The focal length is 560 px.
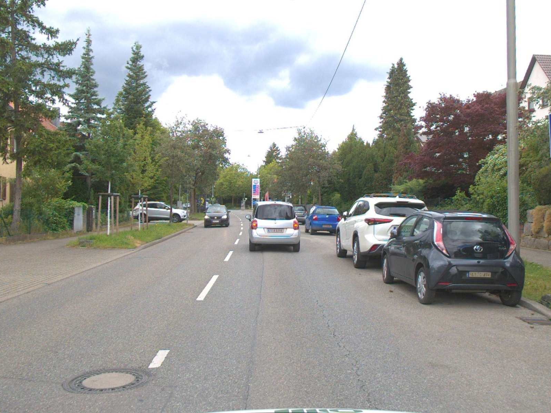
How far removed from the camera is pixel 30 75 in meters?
20.1

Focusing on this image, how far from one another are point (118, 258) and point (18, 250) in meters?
3.96

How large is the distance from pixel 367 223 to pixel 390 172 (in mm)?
30848

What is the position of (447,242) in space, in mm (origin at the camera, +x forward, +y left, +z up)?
(8754, -2721, -541)

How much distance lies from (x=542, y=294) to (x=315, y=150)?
3612 cm

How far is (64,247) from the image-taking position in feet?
64.9

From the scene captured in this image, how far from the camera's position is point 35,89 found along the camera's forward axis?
854 inches

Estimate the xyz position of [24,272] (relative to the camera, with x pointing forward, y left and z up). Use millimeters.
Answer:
(13125, 5845, -1459)

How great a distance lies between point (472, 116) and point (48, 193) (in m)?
20.6

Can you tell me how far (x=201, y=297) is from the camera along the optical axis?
950 cm

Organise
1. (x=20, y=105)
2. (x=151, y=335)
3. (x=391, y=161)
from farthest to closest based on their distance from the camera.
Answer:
(x=391, y=161) > (x=20, y=105) > (x=151, y=335)

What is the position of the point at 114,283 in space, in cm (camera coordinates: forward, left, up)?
(1157, 332, -151)

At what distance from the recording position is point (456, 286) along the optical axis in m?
8.53

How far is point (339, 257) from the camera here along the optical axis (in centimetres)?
1680

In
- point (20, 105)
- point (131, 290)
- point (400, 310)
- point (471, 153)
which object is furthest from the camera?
point (471, 153)

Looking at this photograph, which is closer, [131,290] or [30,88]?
[131,290]

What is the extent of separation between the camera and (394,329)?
22.9ft

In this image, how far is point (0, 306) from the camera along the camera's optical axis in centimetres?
906

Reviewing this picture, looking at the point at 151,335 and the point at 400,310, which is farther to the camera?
the point at 400,310

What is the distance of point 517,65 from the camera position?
13.8 m

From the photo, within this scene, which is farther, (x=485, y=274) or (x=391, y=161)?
(x=391, y=161)

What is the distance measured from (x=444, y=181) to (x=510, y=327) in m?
24.3

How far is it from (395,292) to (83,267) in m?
8.30
